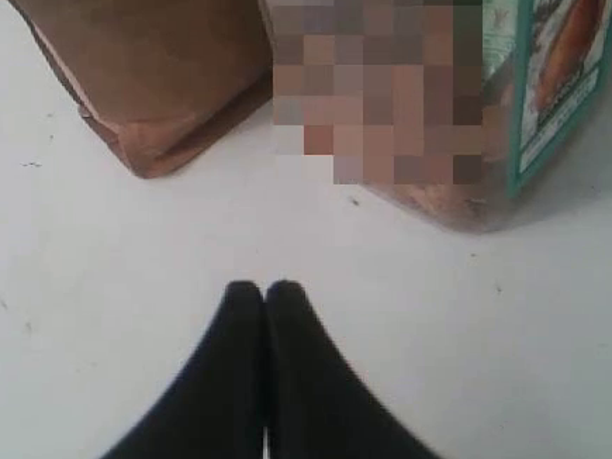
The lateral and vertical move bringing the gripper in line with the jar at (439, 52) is 2 inches right and 1 inch up.
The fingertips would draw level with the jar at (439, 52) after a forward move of 3 inches.
